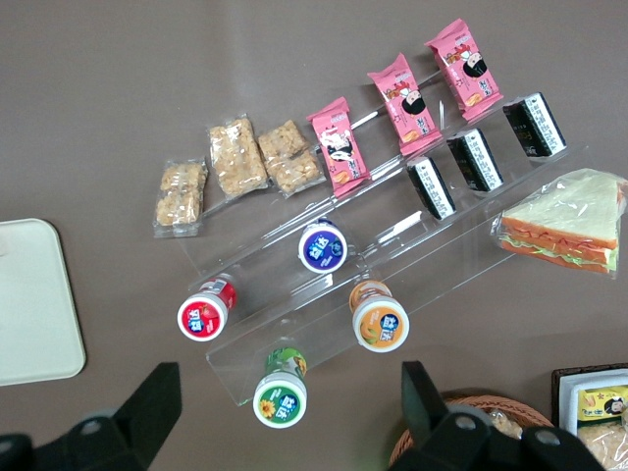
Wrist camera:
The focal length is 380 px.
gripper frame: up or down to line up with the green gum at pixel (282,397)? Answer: The gripper should go down.
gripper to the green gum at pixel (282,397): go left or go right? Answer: My answer: left.
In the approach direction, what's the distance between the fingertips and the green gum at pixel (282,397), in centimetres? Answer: Around 21.5 centimetres forward.
